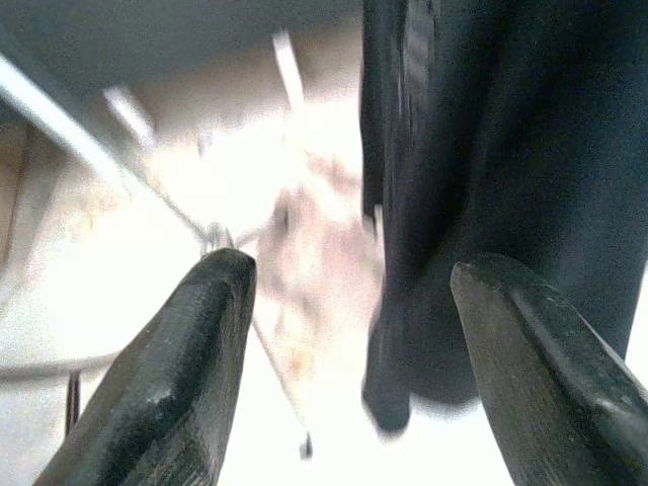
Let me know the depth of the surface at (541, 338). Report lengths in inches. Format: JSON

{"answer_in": 2.6}

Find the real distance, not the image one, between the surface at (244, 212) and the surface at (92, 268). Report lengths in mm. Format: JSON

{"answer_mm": 325}

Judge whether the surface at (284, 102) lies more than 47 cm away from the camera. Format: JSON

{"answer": true}

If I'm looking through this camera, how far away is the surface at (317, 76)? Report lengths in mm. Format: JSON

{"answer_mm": 915}

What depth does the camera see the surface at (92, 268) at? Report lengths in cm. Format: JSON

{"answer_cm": 80.9}

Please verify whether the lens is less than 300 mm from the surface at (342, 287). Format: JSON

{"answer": false}

